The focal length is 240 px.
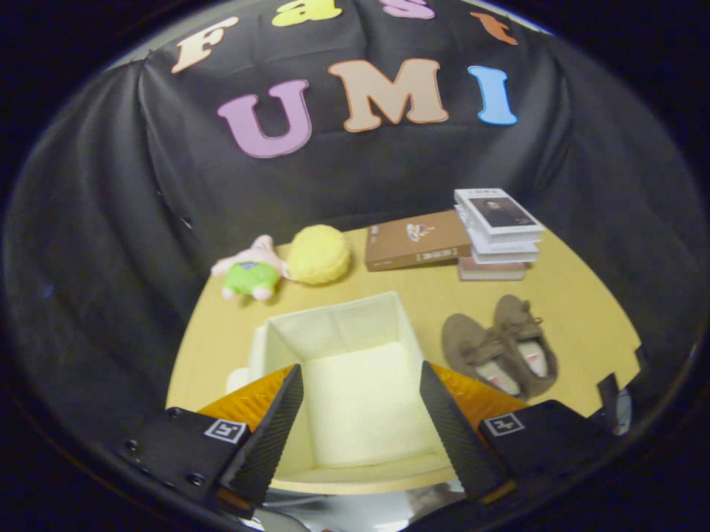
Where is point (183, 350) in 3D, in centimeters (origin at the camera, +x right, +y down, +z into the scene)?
(-46.3, 25.3, 49.2)

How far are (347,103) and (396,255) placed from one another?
22.70 inches

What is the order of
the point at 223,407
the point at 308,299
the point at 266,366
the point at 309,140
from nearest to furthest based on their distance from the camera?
the point at 223,407 < the point at 266,366 < the point at 308,299 < the point at 309,140

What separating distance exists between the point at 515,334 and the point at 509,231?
290 millimetres

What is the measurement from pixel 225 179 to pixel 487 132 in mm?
973

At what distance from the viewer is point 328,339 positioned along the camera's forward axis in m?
0.389

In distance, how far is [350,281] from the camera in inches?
23.57

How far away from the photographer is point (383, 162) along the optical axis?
2.492 ft

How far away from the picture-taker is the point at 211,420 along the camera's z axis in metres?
0.065

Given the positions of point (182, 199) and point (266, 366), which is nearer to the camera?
point (266, 366)

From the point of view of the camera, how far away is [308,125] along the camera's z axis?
64.2 centimetres

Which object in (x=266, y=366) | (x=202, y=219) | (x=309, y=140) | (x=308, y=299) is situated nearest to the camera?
(x=266, y=366)

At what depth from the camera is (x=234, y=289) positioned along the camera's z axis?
0.553 metres

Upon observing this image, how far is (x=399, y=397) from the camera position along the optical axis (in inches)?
13.35

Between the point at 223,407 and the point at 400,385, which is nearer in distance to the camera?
the point at 223,407

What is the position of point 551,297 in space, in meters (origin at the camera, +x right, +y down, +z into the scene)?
(0.461, 0.079, 0.429)

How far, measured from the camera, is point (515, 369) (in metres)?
0.296

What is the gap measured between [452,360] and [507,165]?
0.888 m

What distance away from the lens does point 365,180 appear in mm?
801

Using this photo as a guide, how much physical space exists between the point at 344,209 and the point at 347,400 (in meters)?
0.720

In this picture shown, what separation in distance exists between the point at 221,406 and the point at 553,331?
561 millimetres

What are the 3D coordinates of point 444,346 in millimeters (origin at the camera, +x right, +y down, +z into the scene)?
(160, 165, 389)

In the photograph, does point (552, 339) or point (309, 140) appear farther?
point (309, 140)
